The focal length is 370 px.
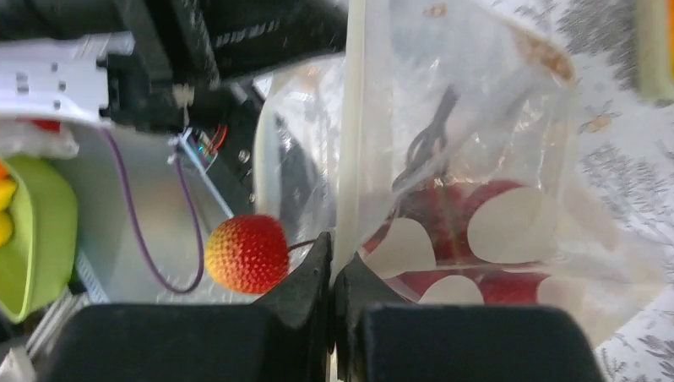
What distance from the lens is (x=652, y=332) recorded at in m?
0.295

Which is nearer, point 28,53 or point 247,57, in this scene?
point 247,57

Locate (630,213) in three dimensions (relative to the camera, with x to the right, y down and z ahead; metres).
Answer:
(0.240, 0.018, 0.296)

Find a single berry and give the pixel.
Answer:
(247, 253)

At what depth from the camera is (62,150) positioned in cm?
63.7

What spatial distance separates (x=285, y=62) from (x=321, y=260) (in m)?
0.125

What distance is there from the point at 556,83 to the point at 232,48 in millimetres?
276

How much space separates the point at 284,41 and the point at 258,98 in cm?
28.8

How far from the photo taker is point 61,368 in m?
0.030

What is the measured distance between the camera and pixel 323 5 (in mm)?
175

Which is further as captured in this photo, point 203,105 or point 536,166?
point 203,105

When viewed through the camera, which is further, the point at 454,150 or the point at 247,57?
the point at 454,150

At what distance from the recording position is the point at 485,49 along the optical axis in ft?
1.085

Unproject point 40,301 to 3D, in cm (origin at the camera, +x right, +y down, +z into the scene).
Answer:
(-52.2, 19.4, 63.4)

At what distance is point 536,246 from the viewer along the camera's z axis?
0.316 m

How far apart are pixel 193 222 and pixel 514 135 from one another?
0.425 meters

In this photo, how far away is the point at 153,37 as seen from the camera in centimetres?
14.5

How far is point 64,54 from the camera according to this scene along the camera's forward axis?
13.07 inches
